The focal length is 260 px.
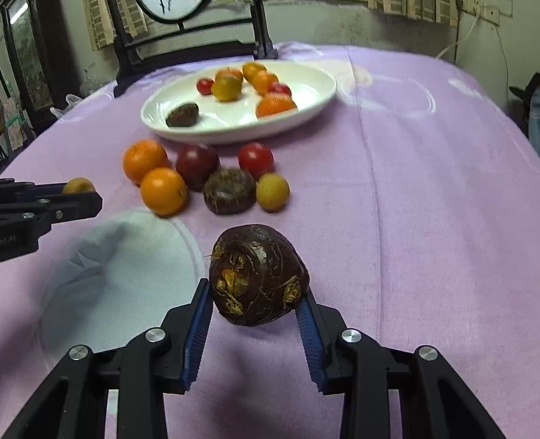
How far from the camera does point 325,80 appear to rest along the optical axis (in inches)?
12.28

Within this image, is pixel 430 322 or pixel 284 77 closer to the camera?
pixel 430 322

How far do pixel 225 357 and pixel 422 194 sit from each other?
7.48 inches

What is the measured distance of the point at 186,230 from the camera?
19.4cm

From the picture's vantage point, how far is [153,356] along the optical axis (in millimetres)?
64

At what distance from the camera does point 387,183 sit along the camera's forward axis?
0.678 ft

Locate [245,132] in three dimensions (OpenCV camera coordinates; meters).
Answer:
(-0.022, -0.080, 0.235)

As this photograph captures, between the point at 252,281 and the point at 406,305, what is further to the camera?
the point at 406,305

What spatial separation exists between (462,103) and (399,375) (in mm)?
409

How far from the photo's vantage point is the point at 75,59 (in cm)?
108.8

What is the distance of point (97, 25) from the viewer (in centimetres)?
75.3

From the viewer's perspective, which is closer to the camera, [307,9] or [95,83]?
[307,9]

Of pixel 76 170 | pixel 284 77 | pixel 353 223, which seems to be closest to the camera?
pixel 353 223

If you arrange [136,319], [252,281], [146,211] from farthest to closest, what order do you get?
[146,211] → [136,319] → [252,281]

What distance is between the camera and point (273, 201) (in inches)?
7.54

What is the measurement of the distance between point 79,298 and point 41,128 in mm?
1968

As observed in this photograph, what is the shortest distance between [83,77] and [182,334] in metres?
1.85

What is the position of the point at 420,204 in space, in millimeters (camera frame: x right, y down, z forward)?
(120, -11, 186)

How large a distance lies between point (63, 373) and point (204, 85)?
1.297 ft

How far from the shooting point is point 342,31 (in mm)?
844

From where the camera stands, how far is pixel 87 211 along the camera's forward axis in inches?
5.79

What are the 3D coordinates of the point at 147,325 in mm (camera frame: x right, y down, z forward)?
(-76, 67, 144)

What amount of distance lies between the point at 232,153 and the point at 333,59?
326 mm
